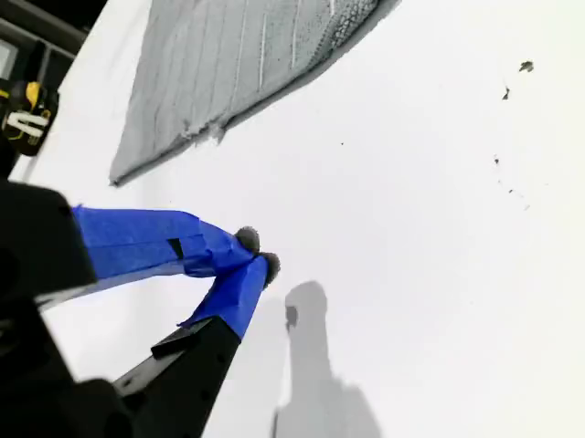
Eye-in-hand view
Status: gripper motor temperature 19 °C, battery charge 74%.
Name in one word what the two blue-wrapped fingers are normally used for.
gripping
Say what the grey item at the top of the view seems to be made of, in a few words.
woven or knitted fabric
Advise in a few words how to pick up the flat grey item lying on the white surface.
pinch it by an edge
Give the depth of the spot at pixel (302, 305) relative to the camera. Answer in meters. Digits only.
0.158
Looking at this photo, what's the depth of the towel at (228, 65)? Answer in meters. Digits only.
0.252
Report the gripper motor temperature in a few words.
19 °C
